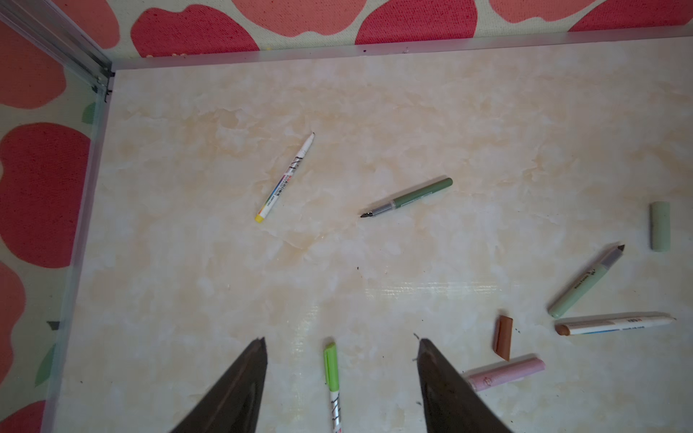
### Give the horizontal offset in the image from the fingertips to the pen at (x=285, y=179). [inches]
left 2.6 inches

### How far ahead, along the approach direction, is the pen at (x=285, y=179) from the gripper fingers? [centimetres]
23.1 centimetres

